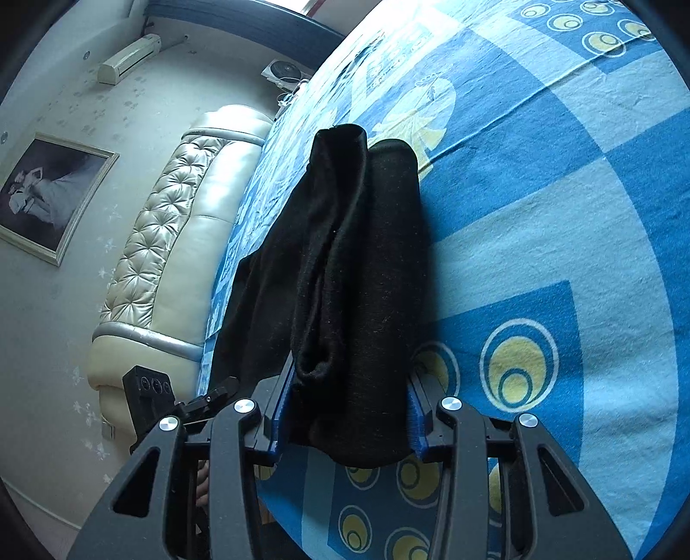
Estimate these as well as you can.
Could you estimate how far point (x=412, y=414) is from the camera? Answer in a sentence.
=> Point (x=412, y=414) has a depth from the camera of 8.4 cm.
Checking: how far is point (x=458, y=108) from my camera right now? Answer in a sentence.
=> Point (x=458, y=108) appears at a camera distance of 15.4 cm.
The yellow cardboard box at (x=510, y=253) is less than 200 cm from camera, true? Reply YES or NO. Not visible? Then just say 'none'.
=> none
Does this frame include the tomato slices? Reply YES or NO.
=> NO
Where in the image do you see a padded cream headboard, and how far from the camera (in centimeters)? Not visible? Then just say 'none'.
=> (x=173, y=241), 106.0 cm
